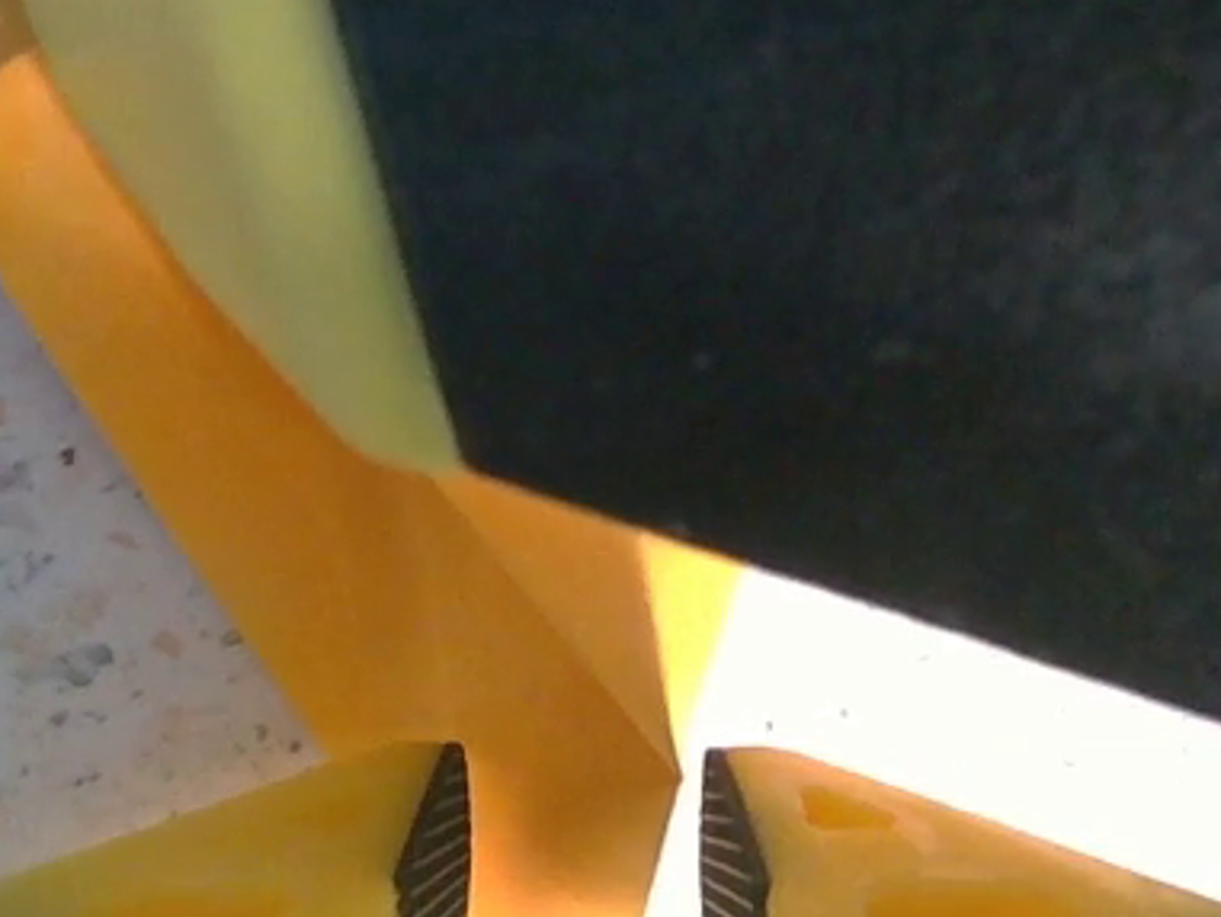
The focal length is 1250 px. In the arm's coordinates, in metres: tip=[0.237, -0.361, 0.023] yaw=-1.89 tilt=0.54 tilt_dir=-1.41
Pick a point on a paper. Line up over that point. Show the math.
Paper: pixel (216, 447)
Spot straight below the gripper: (583, 806)
Error right in the picture ≈ -0.023 m
Error up in the picture ≈ 0.029 m
Picture right, in the arm's axes = (cos(yaw), sin(yaw)) = (cos(-1.89), sin(-1.89)) = (-0.314, -0.949)
Picture up, in the arm's axes = (-sin(yaw), cos(yaw)) = (0.949, -0.314)
Move = error right × picture right + error up × picture up = -0.023 × (-0.314, -0.949) + 0.029 × (0.949, -0.314) = (0.035, 0.013) m
New position = tip + move = (0.237, -0.361) + (0.035, 0.013) = (0.272, -0.348) m
Length of the move = √(0.035² + 0.013²) = 0.037 m
Already lined up (within 0.02 m)? 0.037 ≥ 0.02, so no
